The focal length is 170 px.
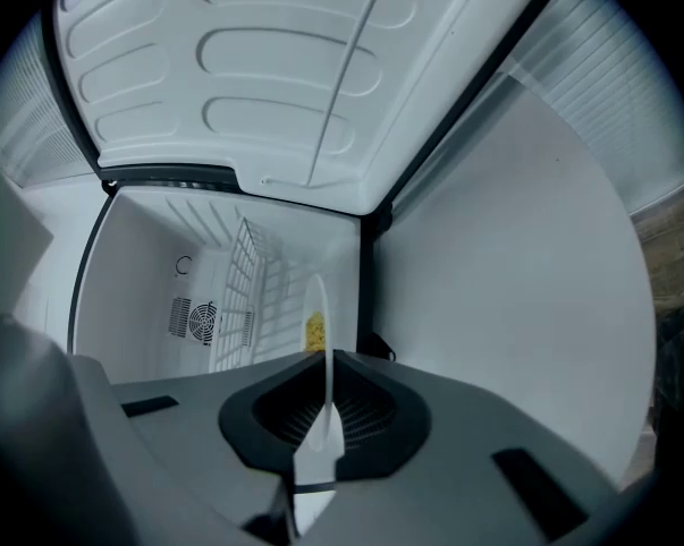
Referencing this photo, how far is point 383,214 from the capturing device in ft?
0.766

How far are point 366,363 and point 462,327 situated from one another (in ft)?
0.322

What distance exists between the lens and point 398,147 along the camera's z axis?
109 millimetres

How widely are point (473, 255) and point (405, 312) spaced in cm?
10.3

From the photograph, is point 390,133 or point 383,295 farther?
point 383,295

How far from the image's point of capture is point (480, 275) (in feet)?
0.391

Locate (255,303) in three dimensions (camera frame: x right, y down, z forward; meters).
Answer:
(-0.197, 0.070, 0.363)

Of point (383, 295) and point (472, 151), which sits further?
point (383, 295)

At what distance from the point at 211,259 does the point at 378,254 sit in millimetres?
374

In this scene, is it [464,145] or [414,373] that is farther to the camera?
[464,145]

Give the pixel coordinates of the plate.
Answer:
(326, 356)

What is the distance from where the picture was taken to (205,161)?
0.130m

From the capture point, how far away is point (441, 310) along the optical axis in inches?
5.98

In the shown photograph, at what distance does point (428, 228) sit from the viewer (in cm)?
18.1

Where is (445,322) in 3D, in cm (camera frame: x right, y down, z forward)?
(9.7, 4.7, 14.6)

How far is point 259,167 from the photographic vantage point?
5.28 inches

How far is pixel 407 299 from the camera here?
200 millimetres

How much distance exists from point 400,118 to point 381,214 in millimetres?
135
